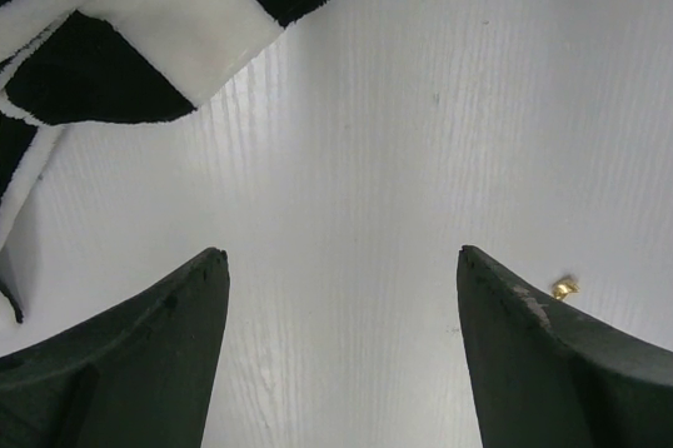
How far left/right must the TCP travel to sit in line with the black-and-white striped cloth at pixel [28, 11]?
A. 10.2 cm right B. 10.2 cm left
B
Still short of the black-and-white striped cloth at pixel [28, 11] after the jaws advance 5 cm straight ahead?
A. Yes B. No
A
